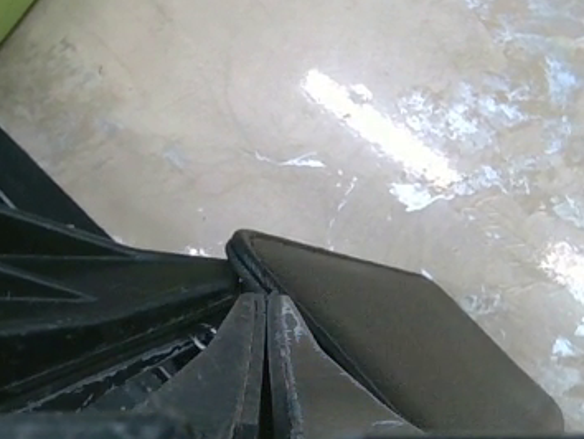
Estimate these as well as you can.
How far into the scene is the spot at pixel (144, 238), counting from the camera? I need it in cm. Tell me briefly.
Answer: Looks like 42.5 centimeters.
I'm trying to tell which is farther from the camera, the spot at pixel (535, 368) or the spot at pixel (197, 375). Tell me briefly.
Answer: The spot at pixel (535, 368), by depth.
What's the camera depth reading for the spot at pixel (216, 80)? I need it in cm. Answer in a sentence.
Answer: I'd estimate 43.2 centimeters.
Depth estimate for the spot at pixel (42, 121), please. I need it in cm. Answer in a sentence.
Answer: The spot at pixel (42, 121) sits about 47.5 centimeters away.
In this picture, how far from the camera is the spot at pixel (310, 91)? I need it in cm. Tell me briefly.
Answer: 40.7 centimeters.
